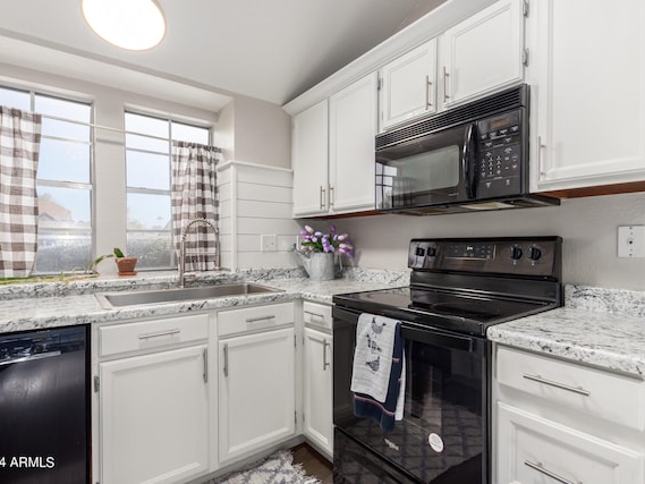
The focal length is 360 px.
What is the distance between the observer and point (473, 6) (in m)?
1.51

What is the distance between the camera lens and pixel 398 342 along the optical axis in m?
1.41

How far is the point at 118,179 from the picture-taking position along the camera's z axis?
7.93 ft

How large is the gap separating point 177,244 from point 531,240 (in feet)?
7.20

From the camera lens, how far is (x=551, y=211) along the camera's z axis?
157cm

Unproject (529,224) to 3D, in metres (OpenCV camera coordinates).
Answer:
(0.97, -0.08, 1.64)

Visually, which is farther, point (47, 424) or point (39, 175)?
point (39, 175)

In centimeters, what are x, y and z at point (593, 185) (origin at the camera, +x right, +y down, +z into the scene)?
(94, -20, 120)

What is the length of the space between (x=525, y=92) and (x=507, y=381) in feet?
3.43

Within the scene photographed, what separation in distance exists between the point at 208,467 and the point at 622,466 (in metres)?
1.69

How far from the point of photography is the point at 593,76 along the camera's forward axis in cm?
119

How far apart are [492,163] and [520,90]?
0.92ft

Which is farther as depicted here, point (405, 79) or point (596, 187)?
point (405, 79)

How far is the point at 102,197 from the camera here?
2361 millimetres

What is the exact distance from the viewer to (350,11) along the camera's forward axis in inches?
86.1

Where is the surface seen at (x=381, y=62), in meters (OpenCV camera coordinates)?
(0.33, -0.99, 1.98)

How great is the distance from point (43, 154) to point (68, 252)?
0.60m

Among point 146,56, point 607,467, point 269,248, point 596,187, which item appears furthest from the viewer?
point 269,248

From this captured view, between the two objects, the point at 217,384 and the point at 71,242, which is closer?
the point at 217,384

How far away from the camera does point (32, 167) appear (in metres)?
2.09

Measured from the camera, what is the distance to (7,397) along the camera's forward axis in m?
1.36

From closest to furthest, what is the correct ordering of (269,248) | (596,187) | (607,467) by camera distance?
(607,467), (596,187), (269,248)

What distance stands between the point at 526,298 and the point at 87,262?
250 cm
